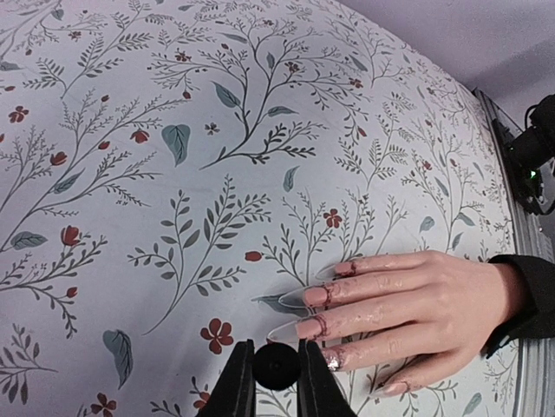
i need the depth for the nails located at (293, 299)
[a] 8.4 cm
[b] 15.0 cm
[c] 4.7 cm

[b] 15.0 cm

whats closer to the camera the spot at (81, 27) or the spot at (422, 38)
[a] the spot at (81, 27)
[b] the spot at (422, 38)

[a] the spot at (81, 27)

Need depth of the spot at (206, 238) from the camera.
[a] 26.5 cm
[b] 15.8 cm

[b] 15.8 cm

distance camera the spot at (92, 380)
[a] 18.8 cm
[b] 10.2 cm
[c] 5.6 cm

[b] 10.2 cm

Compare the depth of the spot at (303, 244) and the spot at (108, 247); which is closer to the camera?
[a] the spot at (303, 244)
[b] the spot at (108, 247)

[b] the spot at (108, 247)

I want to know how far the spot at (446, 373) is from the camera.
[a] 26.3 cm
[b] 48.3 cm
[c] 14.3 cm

[c] 14.3 cm

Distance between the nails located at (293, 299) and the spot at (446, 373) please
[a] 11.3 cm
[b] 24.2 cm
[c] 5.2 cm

[a] 11.3 cm

